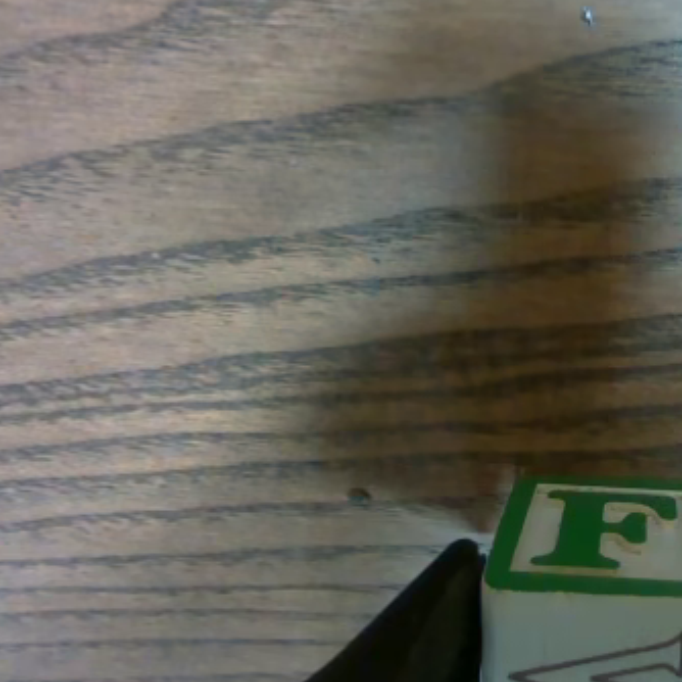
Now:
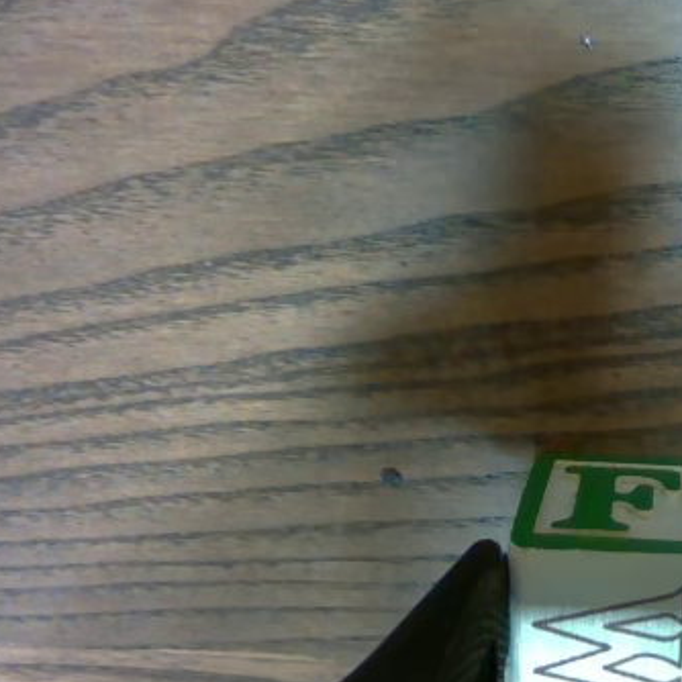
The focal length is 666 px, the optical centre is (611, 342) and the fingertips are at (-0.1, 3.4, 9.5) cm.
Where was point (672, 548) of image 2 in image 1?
[668, 590]
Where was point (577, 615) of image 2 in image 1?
[560, 667]
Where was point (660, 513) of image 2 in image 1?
[654, 547]
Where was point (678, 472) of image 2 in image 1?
[674, 498]
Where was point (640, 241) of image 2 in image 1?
[641, 243]
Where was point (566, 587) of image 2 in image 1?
[547, 634]
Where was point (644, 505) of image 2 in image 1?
[636, 537]
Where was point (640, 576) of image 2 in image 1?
[631, 622]
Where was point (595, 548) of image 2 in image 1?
[580, 590]
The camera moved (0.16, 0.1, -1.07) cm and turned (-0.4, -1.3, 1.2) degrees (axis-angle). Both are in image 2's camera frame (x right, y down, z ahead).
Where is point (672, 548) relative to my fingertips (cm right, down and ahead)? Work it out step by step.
Match in image 1: (668, 590)
Lens distortion: small
Without the rotation = (668, 590) rotated by (0.4, 1.3, -1.2) degrees = (688, 584)
Disparity in y = 584 - 548 = 36 px
Pixels from centre = 584 - 342 = 242 px
Depth = (focal length × move down - pixels from centre × move ahead) / disparity = (666 × 0.1 - 242 × (-1.07)) / 36 = (66.6 - (-258.94)) / 36 = 325.54 / 36 = 9.0 cm
Right of the camera = (x - centre x) × depth / focal length = (672 - 611) × 9.0 / 666 = 0.8 cm
Down from the camera = (y - centre y) × depth / focal length = (548 - 342) × 9.0 / 666 = 2.8 cm
From the fingertips = (right, down, depth) - fingertips = (0.8, 2.8, 9.0) - (-0.1, 3.4, 9.5) = (0.9, -0.6, -0.5) cm
Between the fingers? yes
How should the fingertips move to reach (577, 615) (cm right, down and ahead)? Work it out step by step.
Match in image 1: (560, 667)
Lens distortion: small
Without the rotation = (560, 667) rotated by (0.4, 1.3, -1.2) degrees = (582, 662)
Disparity in y = 662 - 615 = 47 px
Pixels from centre = 662 - 342 = 320 px
Depth = (focal length × move down - pixels from centre × move ahead) / disparity = (666 × 0.1 - 320 × (-1.07)) / 47 = (66.6 - (-342.4)) / 47 = 409 / 47 = 8.7 cm
Right of the camera = (x - centre x) × depth / focal length = (577 - 611) × 8.7 / 666 = -0.4 cm
Down from the camera = (y - centre y) × depth / focal length = (615 - 342) × 8.7 / 666 = 3.6 cm
From the fingertips = (right, down, depth) - fingertips = (-0.4, 3.6, 8.7) - (-0.1, 3.4, 9.5) = (-0.3, 0.2, -0.8) cm
Between the fingers? yes
